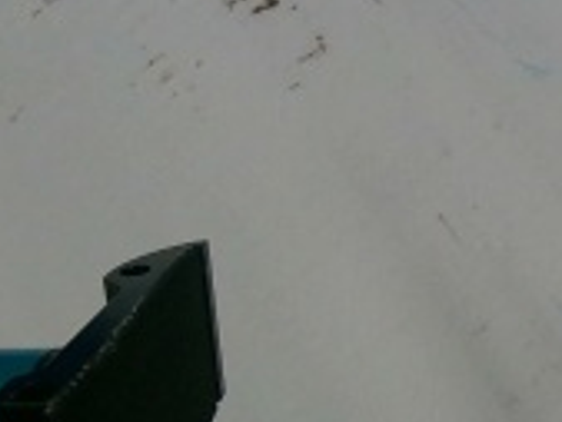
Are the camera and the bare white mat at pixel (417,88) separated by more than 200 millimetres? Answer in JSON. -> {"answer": true}
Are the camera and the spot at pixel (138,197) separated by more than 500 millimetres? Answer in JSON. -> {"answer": false}
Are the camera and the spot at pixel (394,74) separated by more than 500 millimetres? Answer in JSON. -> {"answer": false}
